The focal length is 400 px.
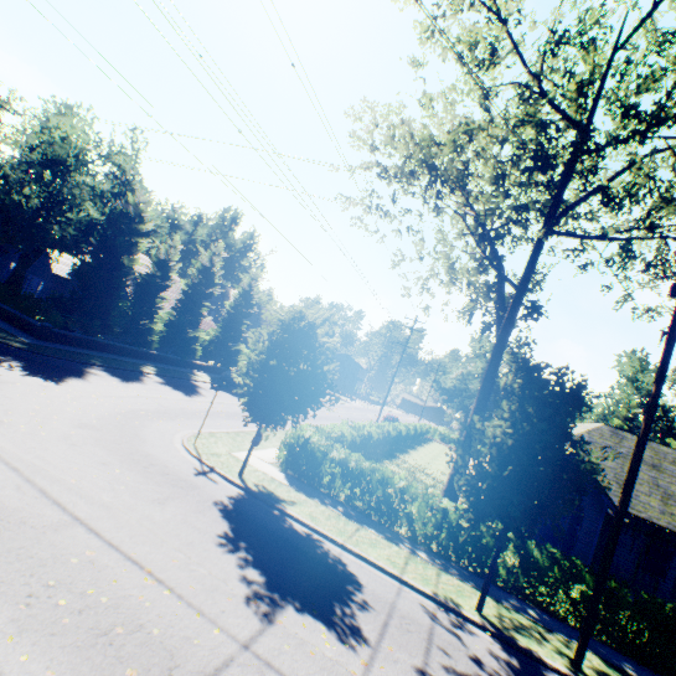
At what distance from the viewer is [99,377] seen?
63.9 ft

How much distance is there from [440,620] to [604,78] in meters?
16.6

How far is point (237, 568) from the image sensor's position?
8537 millimetres

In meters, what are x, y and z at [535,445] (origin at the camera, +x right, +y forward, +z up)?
(4.90, 9.92, -2.66)

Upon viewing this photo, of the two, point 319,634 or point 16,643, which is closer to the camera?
point 16,643

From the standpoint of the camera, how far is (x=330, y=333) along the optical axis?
15043mm

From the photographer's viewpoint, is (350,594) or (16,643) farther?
(350,594)

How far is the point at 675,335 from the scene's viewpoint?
10.5 m

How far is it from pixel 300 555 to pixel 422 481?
16.8 meters

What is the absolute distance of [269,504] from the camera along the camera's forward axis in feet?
41.0

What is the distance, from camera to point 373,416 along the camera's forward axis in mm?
64292

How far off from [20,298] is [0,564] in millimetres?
23355

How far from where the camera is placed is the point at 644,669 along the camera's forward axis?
11382 millimetres

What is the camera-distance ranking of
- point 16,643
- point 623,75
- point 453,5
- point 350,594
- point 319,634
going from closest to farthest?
point 16,643 → point 319,634 → point 350,594 → point 623,75 → point 453,5

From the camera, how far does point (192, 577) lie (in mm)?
7690

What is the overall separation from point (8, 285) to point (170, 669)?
28.0 metres

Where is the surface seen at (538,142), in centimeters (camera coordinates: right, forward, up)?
(833, 1597, 813)

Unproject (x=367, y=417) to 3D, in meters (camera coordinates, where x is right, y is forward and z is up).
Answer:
(4.29, 57.41, -11.29)

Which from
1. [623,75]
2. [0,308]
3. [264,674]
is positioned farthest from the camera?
[0,308]

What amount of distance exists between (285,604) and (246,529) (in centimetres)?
276

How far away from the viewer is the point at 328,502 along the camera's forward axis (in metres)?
14.5

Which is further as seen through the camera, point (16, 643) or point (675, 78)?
point (675, 78)

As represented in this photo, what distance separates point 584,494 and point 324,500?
8.26 metres
